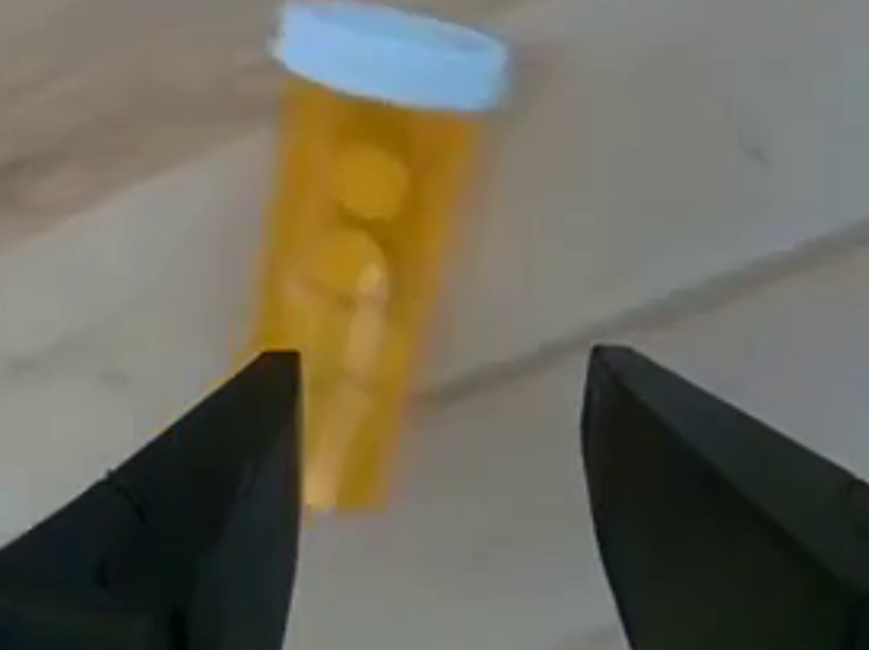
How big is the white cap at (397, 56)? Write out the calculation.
Actual size ~ 3.1 cm
Edges: (280, 29), (509, 83)
Apparent size = sqrt((509 - 280)**2 + (83 - 29)**2) = 235 px
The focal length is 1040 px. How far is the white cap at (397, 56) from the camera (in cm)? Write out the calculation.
Distance = focal length * actual size / apparent size = 1040 * 3.1 / 235 = 13.7 cm
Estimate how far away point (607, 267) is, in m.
0.14
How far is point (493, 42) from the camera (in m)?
0.14
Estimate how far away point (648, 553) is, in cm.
8.5
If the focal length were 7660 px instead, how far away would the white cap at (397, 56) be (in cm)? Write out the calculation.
Distance = focal length * actual size / apparent size = 7660 * 3.1 / 235 = 101.0 cm
